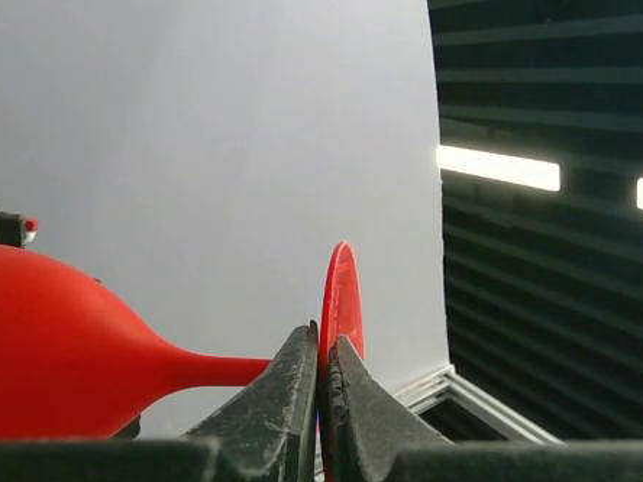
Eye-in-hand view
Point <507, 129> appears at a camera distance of 2.5m.
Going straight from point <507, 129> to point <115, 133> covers 2.2m.
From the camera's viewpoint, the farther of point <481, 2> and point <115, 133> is point <481, 2>.
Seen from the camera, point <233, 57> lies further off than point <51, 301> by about 0.5m.
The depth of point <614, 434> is 2.4m.
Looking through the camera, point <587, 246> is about 2.3m away.
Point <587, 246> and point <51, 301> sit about 2.4m from each other.
